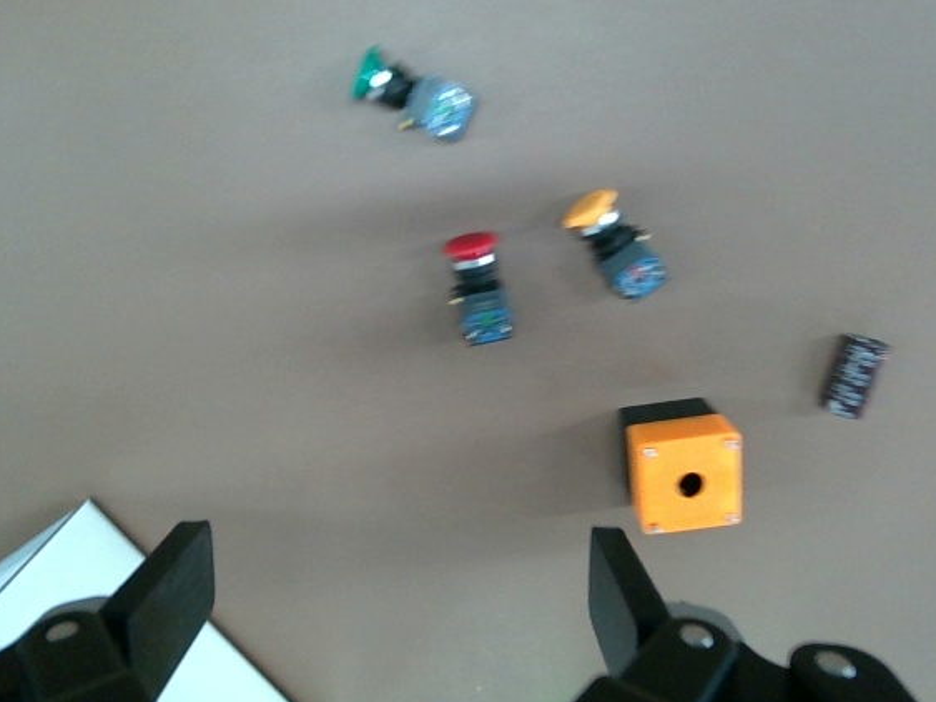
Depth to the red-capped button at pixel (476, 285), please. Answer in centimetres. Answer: 47.1 centimetres
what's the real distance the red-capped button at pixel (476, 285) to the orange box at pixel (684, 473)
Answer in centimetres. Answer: 20.6 centimetres
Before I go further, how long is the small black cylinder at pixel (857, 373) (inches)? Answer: 2.5 inches
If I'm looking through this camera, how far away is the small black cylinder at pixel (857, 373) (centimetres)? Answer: 49.3 centimetres
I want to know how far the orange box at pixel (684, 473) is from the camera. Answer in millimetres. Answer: 472 millimetres
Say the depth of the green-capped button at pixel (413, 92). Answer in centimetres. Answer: 42.9 centimetres
